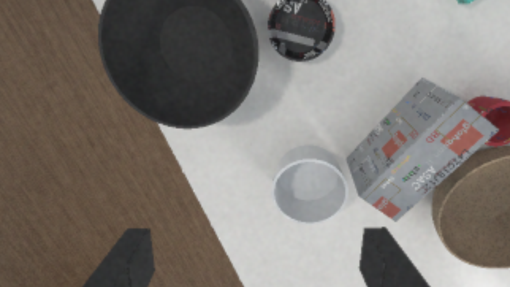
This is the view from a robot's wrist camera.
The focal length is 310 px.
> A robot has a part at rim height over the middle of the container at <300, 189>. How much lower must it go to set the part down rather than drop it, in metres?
0.04
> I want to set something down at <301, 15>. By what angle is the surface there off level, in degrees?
0
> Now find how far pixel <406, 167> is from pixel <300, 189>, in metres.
0.15
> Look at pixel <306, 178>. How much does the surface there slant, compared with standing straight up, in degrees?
90
